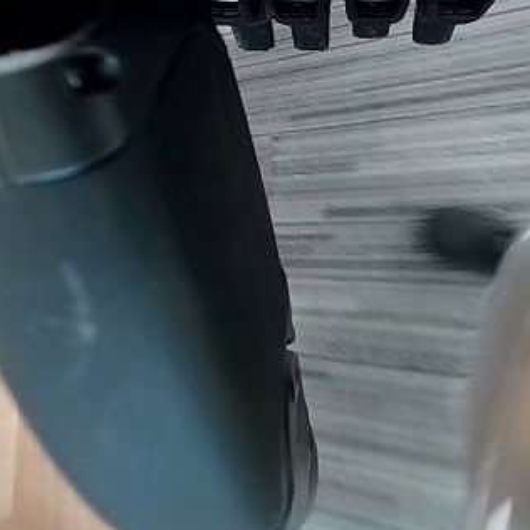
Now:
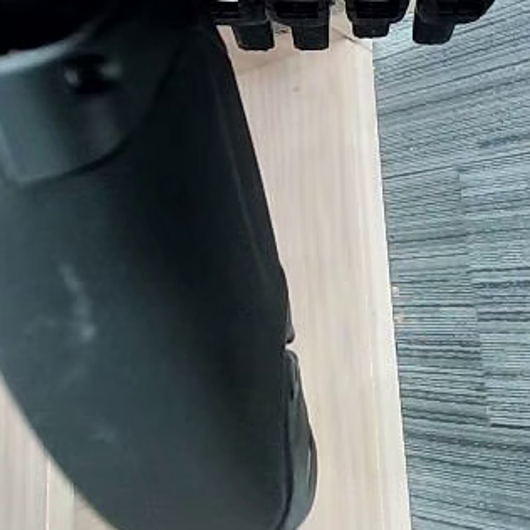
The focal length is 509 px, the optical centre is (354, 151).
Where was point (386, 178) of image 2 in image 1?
hidden
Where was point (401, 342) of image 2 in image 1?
hidden
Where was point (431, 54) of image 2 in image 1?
hidden
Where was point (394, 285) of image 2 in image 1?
hidden
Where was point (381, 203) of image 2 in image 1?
hidden
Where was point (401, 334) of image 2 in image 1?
hidden
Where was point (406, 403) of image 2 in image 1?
hidden
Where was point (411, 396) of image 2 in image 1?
hidden
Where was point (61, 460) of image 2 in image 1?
on the gripper
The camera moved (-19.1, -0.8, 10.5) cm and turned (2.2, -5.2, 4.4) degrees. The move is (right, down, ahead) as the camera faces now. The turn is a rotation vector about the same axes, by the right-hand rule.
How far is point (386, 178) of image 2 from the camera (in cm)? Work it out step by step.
Match in image 1: hidden, so can't triangulate
Depth ≈ 73.1 cm
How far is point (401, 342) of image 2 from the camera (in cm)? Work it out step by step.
Match in image 1: hidden, so can't triangulate
Depth ≈ 68.5 cm
